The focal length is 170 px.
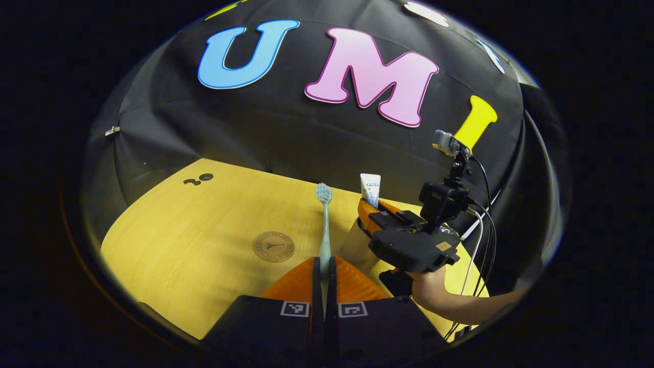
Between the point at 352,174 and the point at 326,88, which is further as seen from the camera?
the point at 352,174

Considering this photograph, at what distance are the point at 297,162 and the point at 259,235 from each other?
0.316 m

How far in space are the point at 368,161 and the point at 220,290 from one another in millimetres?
569

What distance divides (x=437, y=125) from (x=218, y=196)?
2.427 ft

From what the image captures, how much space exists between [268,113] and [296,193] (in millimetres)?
301

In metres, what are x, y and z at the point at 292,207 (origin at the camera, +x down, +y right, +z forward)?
(0.061, -0.097, 0.454)

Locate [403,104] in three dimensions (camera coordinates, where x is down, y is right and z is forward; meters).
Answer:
(-0.289, 0.234, 0.398)

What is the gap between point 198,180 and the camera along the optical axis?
432 millimetres

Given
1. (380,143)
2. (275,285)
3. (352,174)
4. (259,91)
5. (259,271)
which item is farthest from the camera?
(352,174)

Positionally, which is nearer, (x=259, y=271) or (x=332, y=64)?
(x=259, y=271)

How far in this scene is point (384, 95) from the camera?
387 mm

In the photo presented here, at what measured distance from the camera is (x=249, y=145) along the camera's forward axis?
499mm

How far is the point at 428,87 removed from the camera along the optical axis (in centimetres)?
33.9

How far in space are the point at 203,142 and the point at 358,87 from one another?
22.66 inches

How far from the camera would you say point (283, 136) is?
18.91 inches

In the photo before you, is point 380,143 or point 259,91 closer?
point 259,91

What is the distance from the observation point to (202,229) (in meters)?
0.282

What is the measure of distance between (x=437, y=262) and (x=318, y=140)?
46.9 centimetres

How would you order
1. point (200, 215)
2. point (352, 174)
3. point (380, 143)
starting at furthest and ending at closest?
point (352, 174) > point (380, 143) > point (200, 215)

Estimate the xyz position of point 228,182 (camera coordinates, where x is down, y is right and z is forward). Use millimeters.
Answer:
(-23, -328, 478)

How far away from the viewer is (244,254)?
10.64 inches

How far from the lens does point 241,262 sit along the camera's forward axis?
0.820ft

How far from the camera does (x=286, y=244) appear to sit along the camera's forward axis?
1.078 feet
